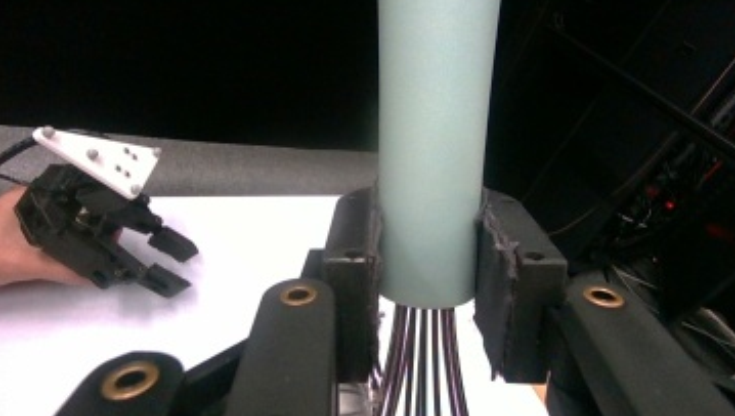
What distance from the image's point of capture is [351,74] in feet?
4.592

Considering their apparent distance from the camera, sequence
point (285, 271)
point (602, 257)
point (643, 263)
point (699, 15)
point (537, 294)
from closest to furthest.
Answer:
point (537, 294) → point (285, 271) → point (699, 15) → point (602, 257) → point (643, 263)

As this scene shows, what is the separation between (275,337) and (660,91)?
1.548m

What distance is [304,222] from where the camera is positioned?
54.8 centimetres

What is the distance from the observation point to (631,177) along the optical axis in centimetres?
132.1

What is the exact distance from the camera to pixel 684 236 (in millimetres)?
1797

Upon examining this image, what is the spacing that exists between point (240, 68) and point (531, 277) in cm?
130.9

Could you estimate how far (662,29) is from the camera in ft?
4.197

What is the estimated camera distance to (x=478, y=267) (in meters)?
0.096

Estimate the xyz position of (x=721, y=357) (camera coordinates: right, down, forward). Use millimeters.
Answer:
(1347, 568, 1643)

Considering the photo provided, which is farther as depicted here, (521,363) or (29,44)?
(29,44)

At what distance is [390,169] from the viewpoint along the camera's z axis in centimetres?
9.4

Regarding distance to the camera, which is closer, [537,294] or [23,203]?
[537,294]

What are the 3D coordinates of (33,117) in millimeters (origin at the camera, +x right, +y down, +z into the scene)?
(-869, -236, 1176)

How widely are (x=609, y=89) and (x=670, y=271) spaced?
37.84 inches

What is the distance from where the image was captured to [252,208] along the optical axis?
53.8 centimetres

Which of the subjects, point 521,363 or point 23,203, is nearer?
point 521,363

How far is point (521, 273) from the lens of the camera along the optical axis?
0.239 feet

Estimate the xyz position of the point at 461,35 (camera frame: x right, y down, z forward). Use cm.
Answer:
(1.8, -3.3, 8.3)

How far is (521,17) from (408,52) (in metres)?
1.395

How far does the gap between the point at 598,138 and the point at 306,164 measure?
97.4cm

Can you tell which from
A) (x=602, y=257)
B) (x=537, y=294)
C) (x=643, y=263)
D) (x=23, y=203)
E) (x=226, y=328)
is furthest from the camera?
(x=643, y=263)

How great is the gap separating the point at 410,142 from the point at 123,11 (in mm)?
1208
